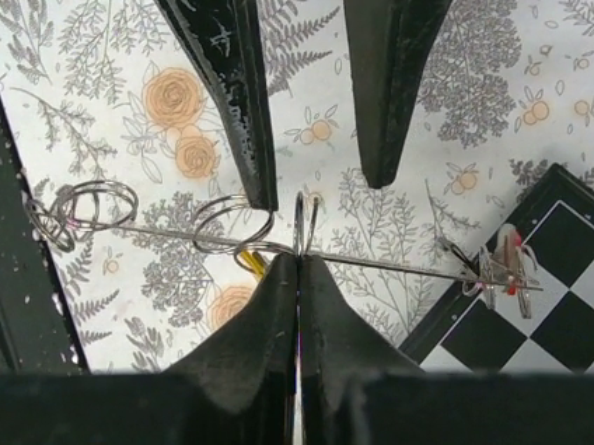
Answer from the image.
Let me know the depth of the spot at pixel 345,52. Approx. 37.4 cm
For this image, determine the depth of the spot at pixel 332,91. Approx. 37.6 cm
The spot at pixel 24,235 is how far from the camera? Approx. 40.5 cm
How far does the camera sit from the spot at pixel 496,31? Approx. 36.1 cm
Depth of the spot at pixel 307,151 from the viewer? Approx. 37.9 cm
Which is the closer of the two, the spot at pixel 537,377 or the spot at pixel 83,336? The spot at pixel 537,377
